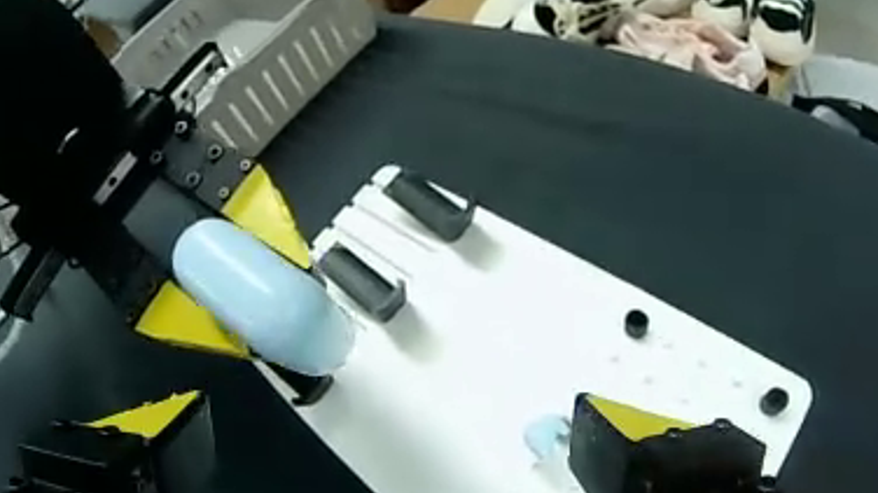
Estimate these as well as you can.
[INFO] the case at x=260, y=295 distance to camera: 4.6 in
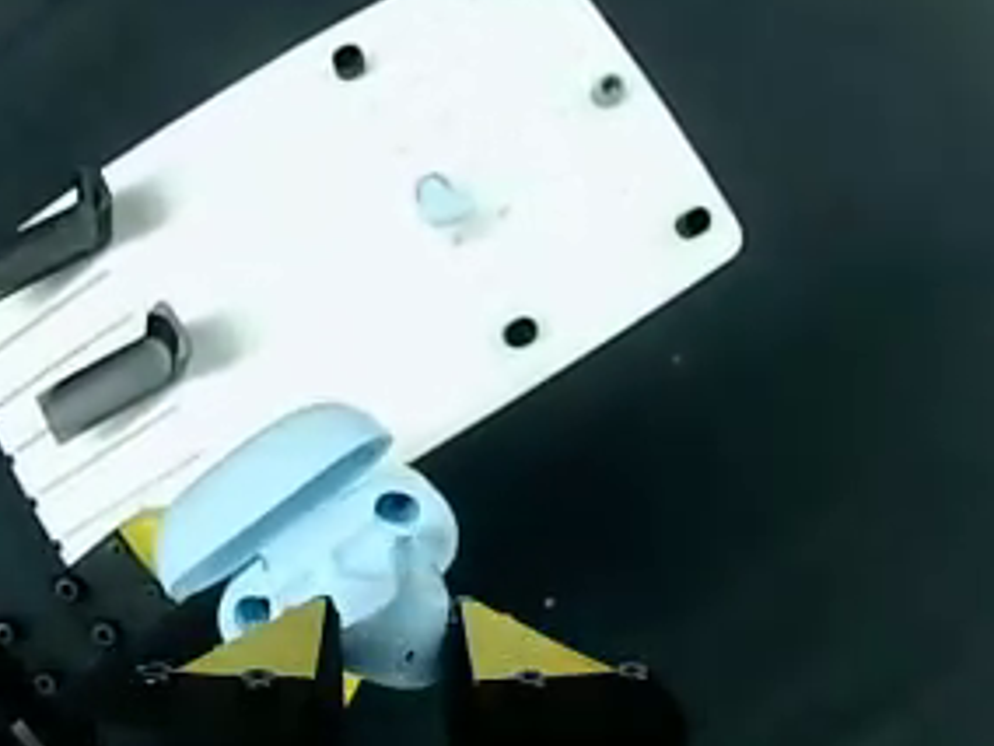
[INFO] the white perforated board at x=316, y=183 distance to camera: 10.7 in
